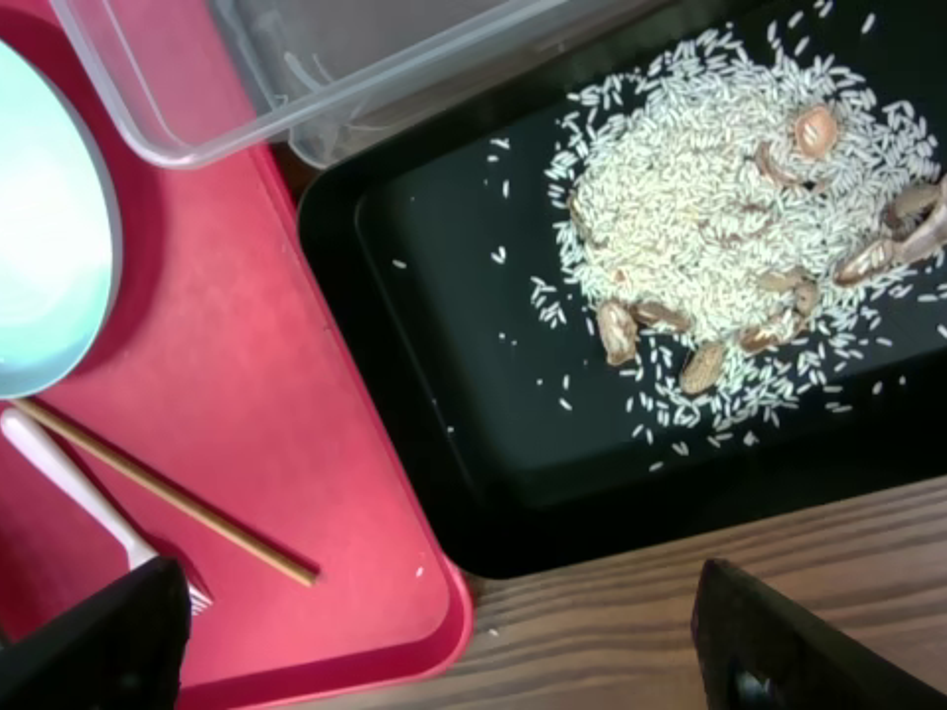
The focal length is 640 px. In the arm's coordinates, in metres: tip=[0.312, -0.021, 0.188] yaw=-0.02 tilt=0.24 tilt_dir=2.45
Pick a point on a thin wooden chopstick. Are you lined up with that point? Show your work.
Thin wooden chopstick: pixel (26, 405)
Going straight down, the gripper lands at: (527, 314)
Gap right in the picture: about -0.269 m
Gap up in the picture: about -0.063 m
Picture right, in the arm's axes = (cos(yaw), sin(yaw)) = (cos(-0.02), sin(-0.02)) = (1.000, -0.020)
Picture up, in the arm's axes = (-sin(yaw), cos(yaw)) = (0.020, 1.000)
Move = gap right * picture right + gap up * picture up = -0.269 * (1.000, -0.020) + (-0.063) * (0.020, 1.000) = (-0.270, -0.058) m
New position = tip + move = (0.312, -0.021) + (-0.270, -0.058) = (0.042, -0.079) m
Length of the move = sqrt((-0.270)^2 + (-0.058)^2) = 0.276 m
Lined up (within 0.02 m)? 0.276 >= 0.02, so no
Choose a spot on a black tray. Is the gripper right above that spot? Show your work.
Black tray: pixel (545, 499)
Going straight down, the gripper lands at: (527, 314)
Gap right in the picture: about 0.012 m
Gap up in the picture: about -0.090 m
Picture right, in the arm's axes = (cos(yaw), sin(yaw)) = (cos(-0.02), sin(-0.02)) = (1.000, -0.020)
Picture up, in the arm's axes = (-sin(yaw), cos(yaw)) = (0.020, 1.000)
Move = gap right * picture right + gap up * picture up = 0.012 * (1.000, -0.020) + (-0.090) * (0.020, 1.000) = (0.010, -0.090) m
New position = tip + move = (0.312, -0.021) + (0.010, -0.090) = (0.322, -0.111) m
Length of the move = sqrt(0.010^2 + (-0.090)^2) = 0.091 m
Lined up (within 0.02 m)? 0.091 >= 0.02, so no
